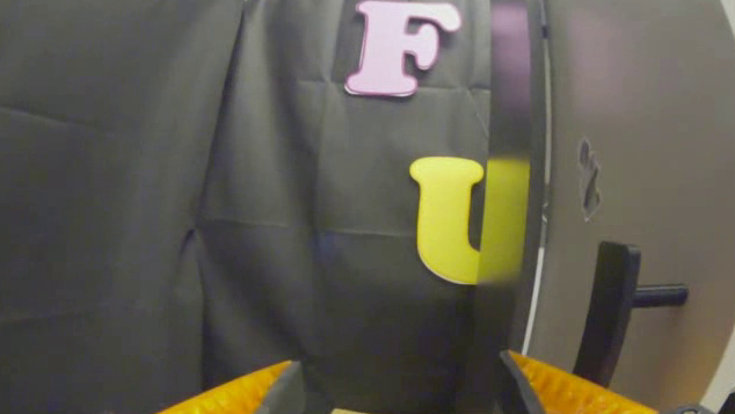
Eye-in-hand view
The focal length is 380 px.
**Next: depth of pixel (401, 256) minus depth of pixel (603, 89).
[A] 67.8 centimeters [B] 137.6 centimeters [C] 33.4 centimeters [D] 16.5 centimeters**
A

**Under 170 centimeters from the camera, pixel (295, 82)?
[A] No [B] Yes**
B

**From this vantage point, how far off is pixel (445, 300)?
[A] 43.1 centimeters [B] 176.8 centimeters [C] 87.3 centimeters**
C

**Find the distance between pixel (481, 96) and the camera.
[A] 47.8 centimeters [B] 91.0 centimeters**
B

